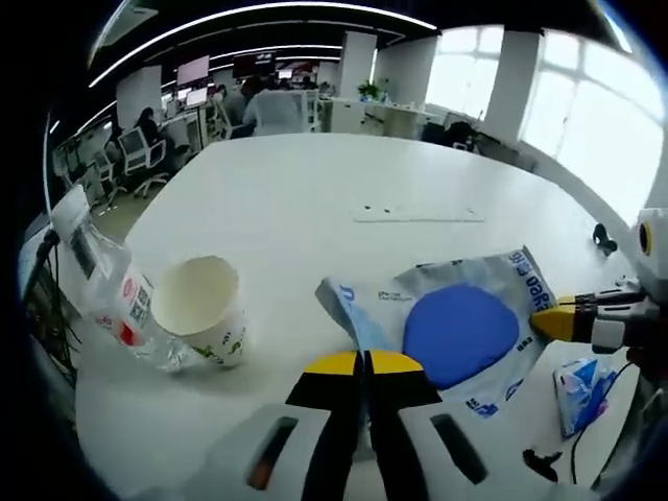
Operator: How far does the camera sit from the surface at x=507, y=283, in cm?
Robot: Roughly 16.7 centimeters
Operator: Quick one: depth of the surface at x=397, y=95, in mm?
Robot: Roughly 4196 millimeters
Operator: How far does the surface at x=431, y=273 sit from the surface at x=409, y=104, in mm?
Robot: Roughly 3603 millimeters
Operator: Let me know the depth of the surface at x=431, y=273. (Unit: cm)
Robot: Roughly 17.4 centimeters
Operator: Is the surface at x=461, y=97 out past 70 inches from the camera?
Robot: Yes
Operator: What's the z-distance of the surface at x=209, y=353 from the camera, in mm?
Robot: Roughly 126 millimeters
